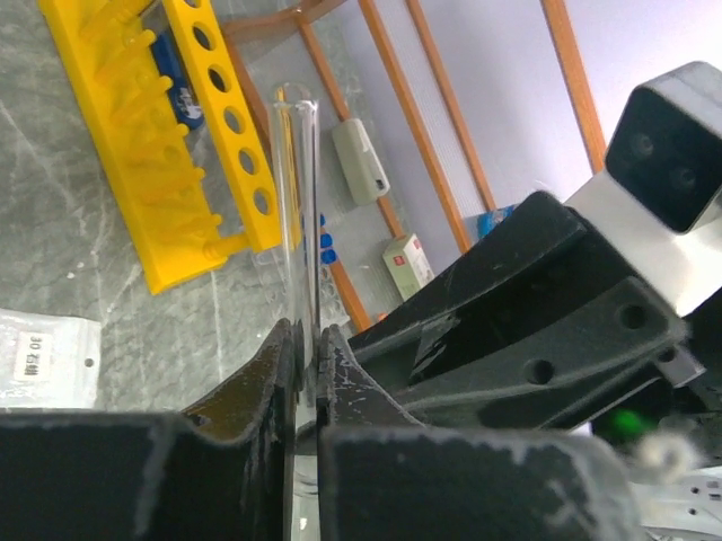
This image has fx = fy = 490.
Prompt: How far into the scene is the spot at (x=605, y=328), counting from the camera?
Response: approx. 15.6 centimetres

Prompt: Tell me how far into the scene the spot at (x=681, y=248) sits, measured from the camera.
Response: approx. 17.0 centimetres

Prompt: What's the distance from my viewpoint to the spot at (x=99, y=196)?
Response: approx. 35.0 centimetres

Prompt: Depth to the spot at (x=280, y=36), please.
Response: approx. 57.2 centimetres

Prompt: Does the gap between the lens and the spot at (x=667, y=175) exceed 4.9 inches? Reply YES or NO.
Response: YES

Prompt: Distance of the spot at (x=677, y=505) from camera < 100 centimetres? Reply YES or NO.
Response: YES

